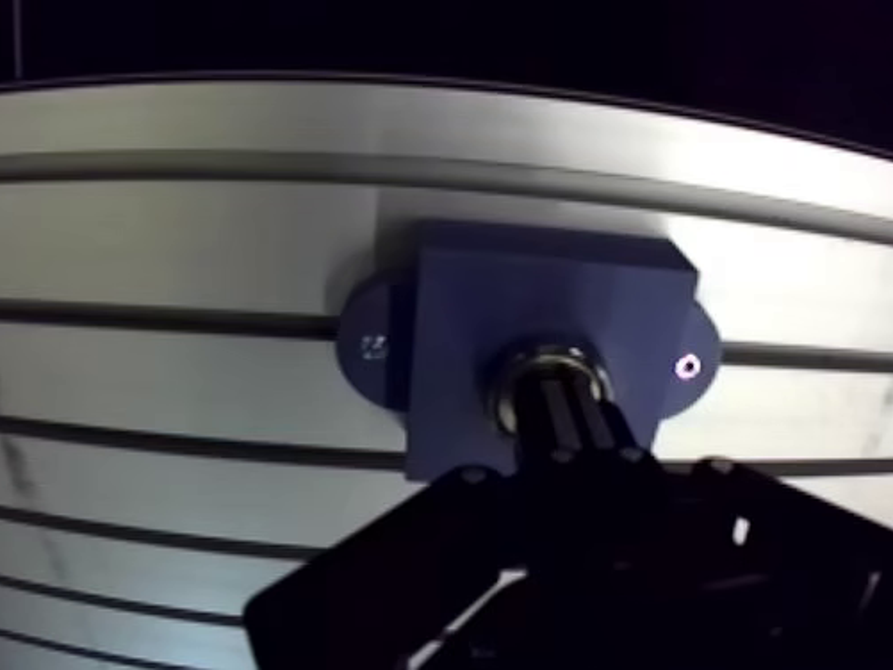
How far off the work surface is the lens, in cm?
18.3
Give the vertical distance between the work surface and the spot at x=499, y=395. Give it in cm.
3.2
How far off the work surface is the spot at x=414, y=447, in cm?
2.6
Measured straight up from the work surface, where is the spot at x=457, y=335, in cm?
2.5
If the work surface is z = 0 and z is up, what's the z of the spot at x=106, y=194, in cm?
0.0
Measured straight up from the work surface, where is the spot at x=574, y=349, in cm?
2.9
